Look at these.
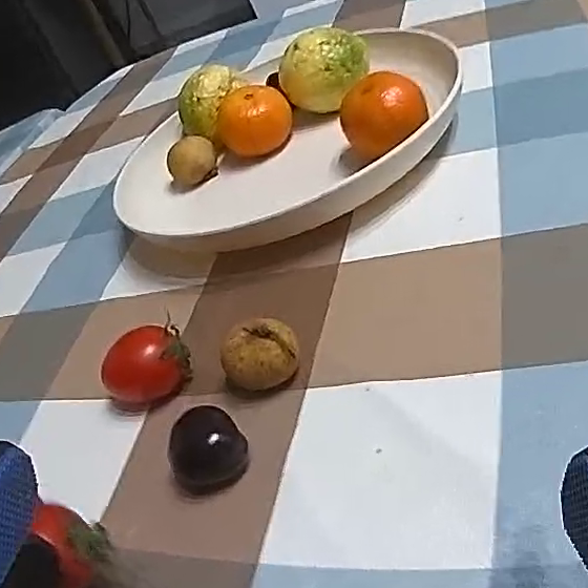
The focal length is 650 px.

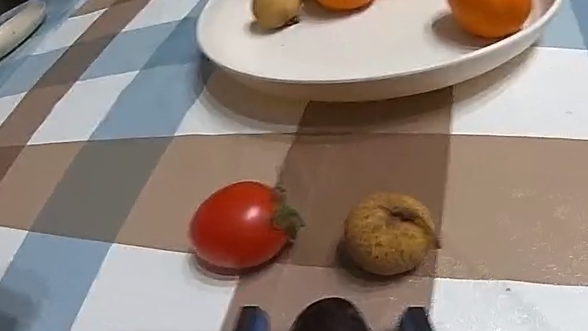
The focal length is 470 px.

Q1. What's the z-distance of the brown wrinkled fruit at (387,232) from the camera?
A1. around 13.7 cm

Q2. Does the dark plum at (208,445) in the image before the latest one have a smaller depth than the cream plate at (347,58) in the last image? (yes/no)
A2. yes

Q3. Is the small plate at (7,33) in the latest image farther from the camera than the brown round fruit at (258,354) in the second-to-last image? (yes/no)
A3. yes

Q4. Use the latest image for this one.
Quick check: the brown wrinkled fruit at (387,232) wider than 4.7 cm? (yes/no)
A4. no

